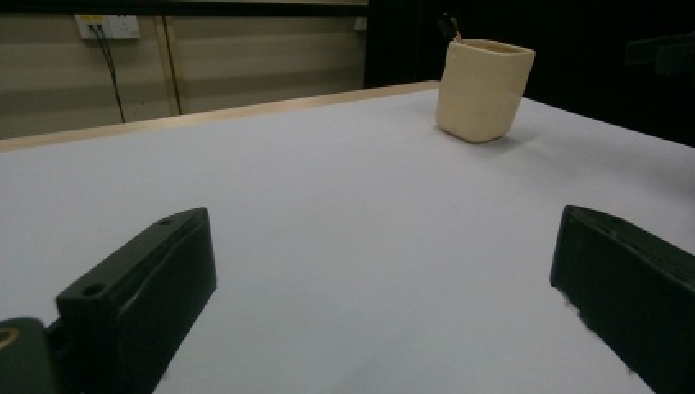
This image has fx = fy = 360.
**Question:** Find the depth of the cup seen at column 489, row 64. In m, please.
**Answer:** approx. 0.396 meters

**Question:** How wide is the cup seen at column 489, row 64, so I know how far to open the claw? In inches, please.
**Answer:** approx. 3.8 inches

